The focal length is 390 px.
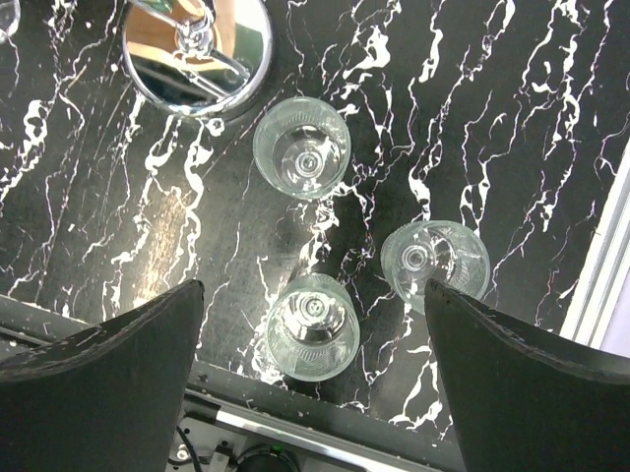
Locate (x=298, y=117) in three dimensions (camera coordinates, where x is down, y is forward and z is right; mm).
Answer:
(-91, 286, -15)

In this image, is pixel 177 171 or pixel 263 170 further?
pixel 177 171

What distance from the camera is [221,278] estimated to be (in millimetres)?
387

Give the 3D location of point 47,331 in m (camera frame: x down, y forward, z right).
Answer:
(0.096, 0.400, -0.284)

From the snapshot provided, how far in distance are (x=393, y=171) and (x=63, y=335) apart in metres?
0.382

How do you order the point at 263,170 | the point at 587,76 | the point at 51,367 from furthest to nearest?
the point at 587,76
the point at 263,170
the point at 51,367

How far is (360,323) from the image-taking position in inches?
15.17

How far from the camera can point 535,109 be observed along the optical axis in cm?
37.1

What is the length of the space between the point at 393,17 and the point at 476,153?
0.156m

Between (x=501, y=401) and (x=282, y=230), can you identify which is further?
(x=282, y=230)

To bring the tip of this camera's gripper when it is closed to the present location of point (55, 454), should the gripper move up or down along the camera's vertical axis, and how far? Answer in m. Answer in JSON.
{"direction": "down", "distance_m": 0.019}

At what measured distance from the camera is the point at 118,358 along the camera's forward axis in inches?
3.35

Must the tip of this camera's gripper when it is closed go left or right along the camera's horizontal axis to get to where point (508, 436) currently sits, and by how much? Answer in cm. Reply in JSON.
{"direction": "right", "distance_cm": 4.4}

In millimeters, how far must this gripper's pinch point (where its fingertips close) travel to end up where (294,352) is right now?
170

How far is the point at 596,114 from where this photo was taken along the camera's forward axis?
1.211ft

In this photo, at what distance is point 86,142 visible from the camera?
0.384 metres

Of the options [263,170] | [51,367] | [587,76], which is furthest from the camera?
[587,76]

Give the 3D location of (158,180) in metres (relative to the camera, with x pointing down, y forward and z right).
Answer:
(-0.060, 0.384, -0.160)

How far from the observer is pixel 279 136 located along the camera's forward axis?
0.293m

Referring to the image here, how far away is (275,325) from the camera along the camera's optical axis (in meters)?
0.310

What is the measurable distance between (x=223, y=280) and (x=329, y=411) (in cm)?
17.2

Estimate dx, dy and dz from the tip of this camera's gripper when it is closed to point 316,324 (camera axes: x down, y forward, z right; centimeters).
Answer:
(6.0, 21.8, -0.1)

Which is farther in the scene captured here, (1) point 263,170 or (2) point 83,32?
(2) point 83,32

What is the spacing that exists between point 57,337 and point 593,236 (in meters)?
0.557

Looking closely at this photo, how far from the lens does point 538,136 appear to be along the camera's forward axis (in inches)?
14.63

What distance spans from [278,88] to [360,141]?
0.316 feet

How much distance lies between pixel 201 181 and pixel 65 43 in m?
0.194
